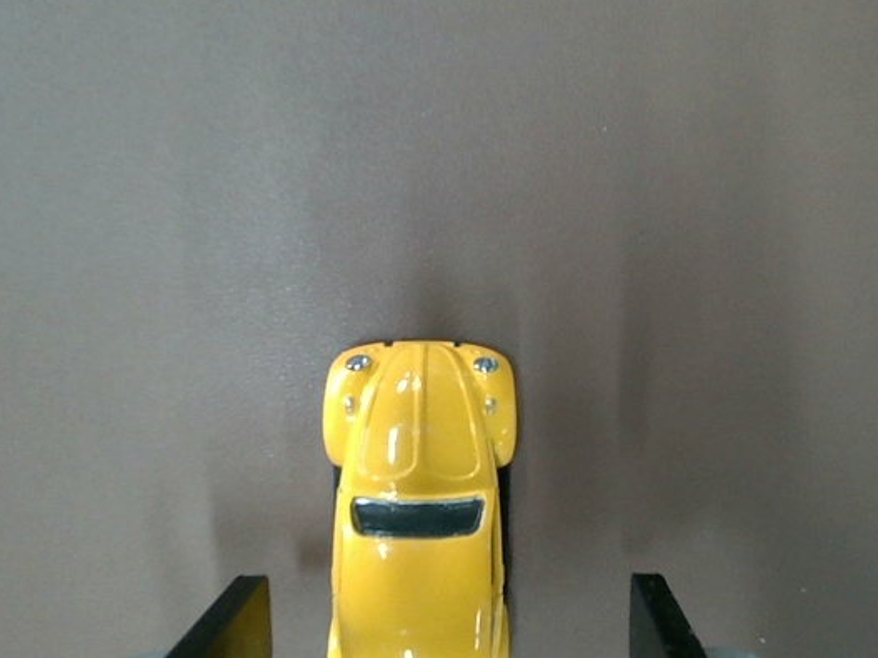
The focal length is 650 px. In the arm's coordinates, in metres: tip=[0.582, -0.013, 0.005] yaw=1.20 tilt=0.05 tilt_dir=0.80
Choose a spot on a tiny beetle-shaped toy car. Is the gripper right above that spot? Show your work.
Tiny beetle-shaped toy car: pixel (419, 547)
Spot straight below the gripper: (451, 589)
Gap right in the image ≈ -0.006 m
Gap up in the image ≈ 0.018 m
Image right, in the arm's axes = (cos(yaw), sin(yaw)) = (cos(1.20), sin(1.20)) = (0.362, 0.932)
Image up, in the arm's axes = (-sin(yaw), cos(yaw)) = (-0.932, 0.362)
Move = gap right × image right + gap up × image up = -0.006 × (0.362, 0.932) + 0.018 × (-0.932, 0.362) = (-0.019, 0.001) m
Goal = tip + move = (0.582, -0.013) + (-0.019, 0.001) = (0.563, -0.012) m
Length of the move = √((-0.019)² + 0.001²) = 0.019 m
Lined up (within 0.02 m)? 0.019 < 0.02, so yes
